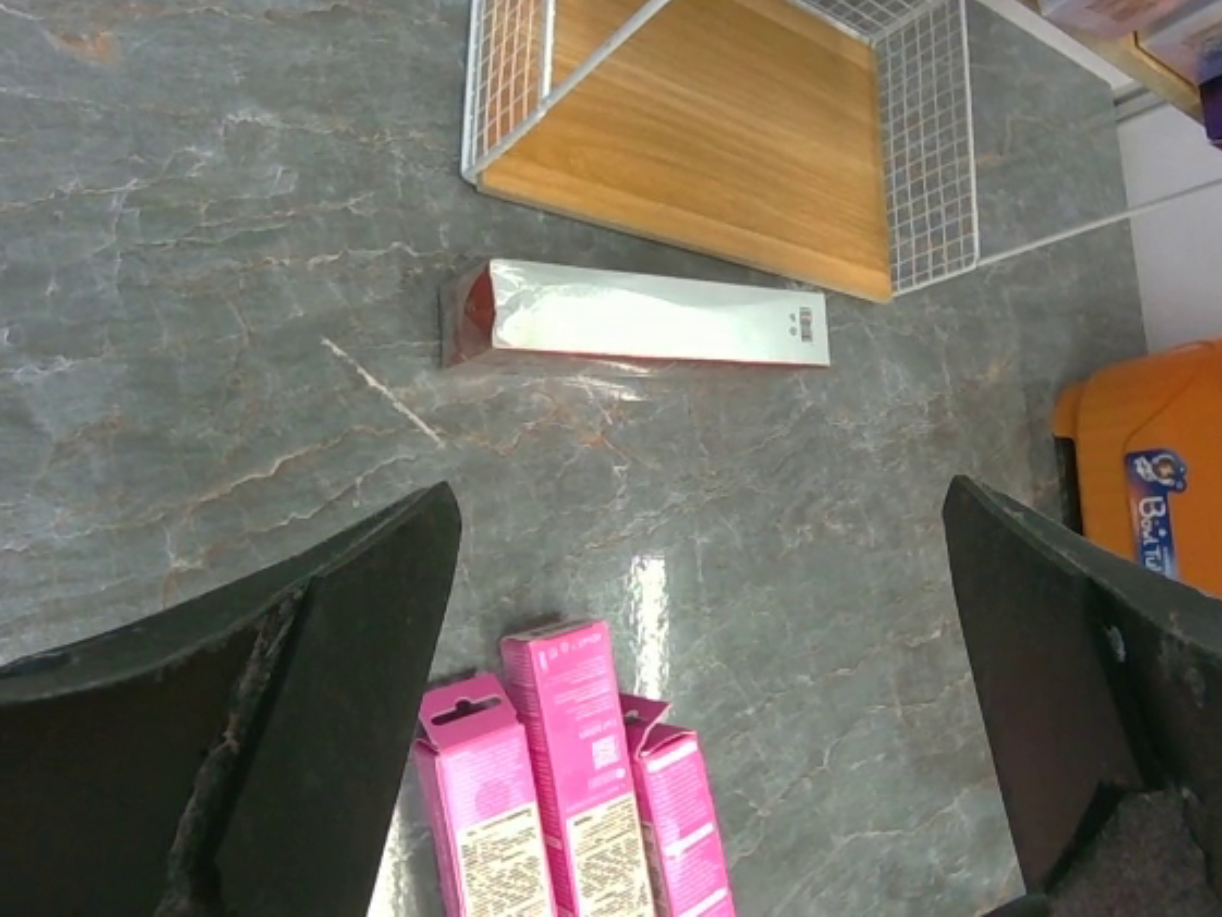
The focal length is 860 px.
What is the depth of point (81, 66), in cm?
31.6
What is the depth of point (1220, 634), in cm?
8.1
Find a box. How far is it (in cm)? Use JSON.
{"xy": [558, 667], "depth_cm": 36.0}
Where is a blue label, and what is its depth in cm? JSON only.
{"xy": [1155, 471], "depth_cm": 61.1}
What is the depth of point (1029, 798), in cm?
11.1
